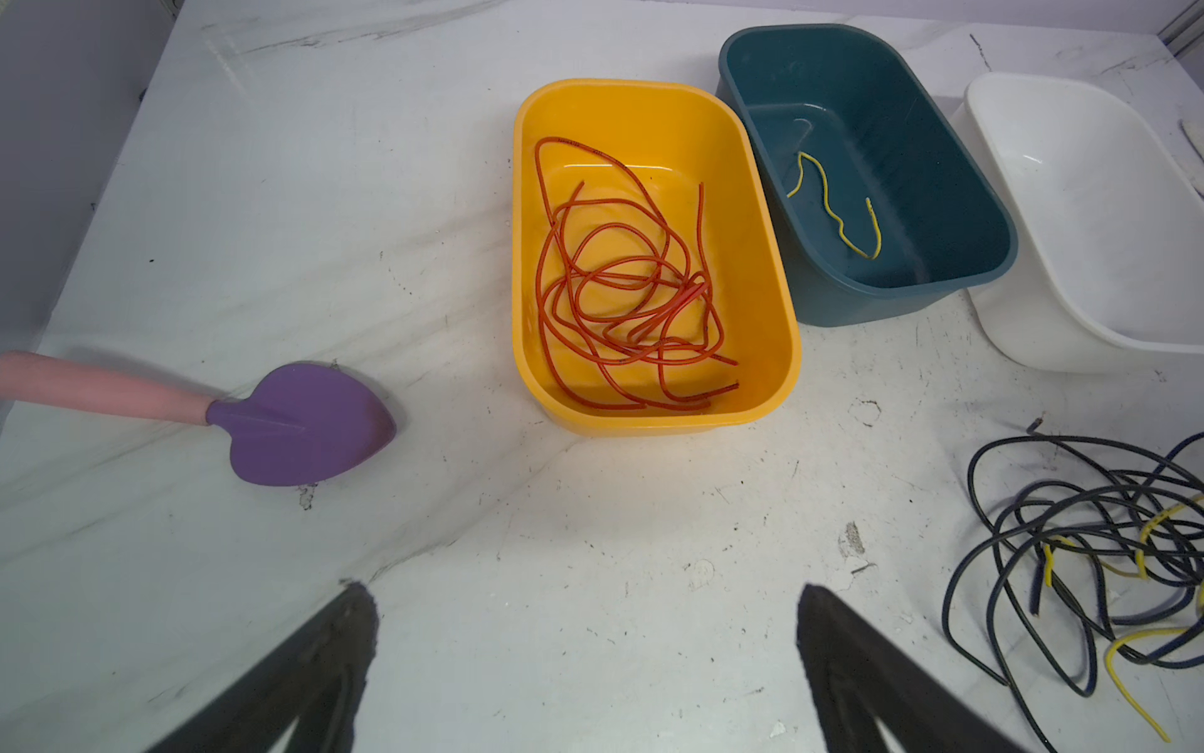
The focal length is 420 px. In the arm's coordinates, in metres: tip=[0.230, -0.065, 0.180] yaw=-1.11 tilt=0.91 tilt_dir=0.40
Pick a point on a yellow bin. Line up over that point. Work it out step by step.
Yellow bin: at (666, 129)
Spot straight below the gripper: (564, 598)
Gap right in the image ≈ 0.072 m
Gap up in the image ≈ 0.310 m
Image right, in the arm's axes = (cos(yaw), sin(yaw)) = (cos(-1.11), sin(-1.11)) = (0.445, -0.896)
Image up, in the arm's axes = (-sin(yaw), cos(yaw)) = (0.896, 0.445)
Move = gap right × image right + gap up × image up = 0.072 × (0.445, -0.896) + 0.310 × (0.896, 0.445) = (0.310, 0.073) m
New position = tip + move = (0.230, -0.065) + (0.310, 0.073) = (0.540, 0.008) m
Distance to move = √(0.310² + 0.073²) = 0.318 m
Lined up to begin with (within 0.02 m)? 0.318 ≥ 0.02, so no
